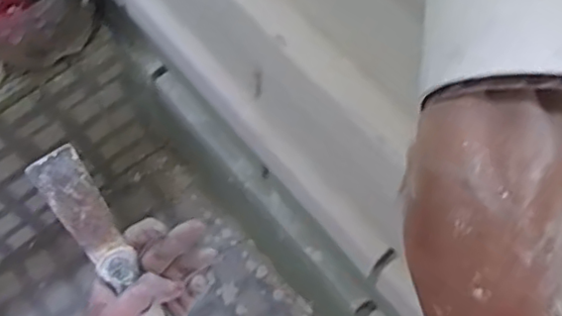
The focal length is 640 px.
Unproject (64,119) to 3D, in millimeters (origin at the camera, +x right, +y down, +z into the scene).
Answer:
(-475, -85, 1401)

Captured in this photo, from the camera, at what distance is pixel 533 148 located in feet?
0.68

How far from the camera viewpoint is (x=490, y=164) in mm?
213

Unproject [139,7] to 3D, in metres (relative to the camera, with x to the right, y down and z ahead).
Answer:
(-0.237, -0.251, 1.067)

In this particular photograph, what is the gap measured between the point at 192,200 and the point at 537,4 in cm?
154.7

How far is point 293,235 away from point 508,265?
936 millimetres

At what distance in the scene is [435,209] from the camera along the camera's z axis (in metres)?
0.23

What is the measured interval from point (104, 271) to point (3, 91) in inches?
35.59

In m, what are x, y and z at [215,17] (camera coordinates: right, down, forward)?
(-0.093, -0.199, 0.905)

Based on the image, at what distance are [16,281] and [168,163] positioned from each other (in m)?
0.50

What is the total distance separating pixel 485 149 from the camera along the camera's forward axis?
211 millimetres

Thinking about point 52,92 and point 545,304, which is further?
point 52,92

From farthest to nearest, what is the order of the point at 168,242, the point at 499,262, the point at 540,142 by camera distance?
1. the point at 168,242
2. the point at 499,262
3. the point at 540,142

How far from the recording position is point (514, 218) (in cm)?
22.0

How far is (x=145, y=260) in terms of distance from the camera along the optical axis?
1.598ft

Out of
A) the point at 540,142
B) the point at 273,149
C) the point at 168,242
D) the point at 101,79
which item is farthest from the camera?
the point at 101,79

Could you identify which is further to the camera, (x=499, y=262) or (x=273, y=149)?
(x=273, y=149)

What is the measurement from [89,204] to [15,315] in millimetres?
1259

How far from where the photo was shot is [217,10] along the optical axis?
88.7 centimetres

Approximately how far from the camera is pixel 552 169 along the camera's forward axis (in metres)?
0.21

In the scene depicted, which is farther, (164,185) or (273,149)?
(164,185)

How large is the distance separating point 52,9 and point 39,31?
4.9 centimetres

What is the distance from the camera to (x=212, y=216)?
1705 millimetres
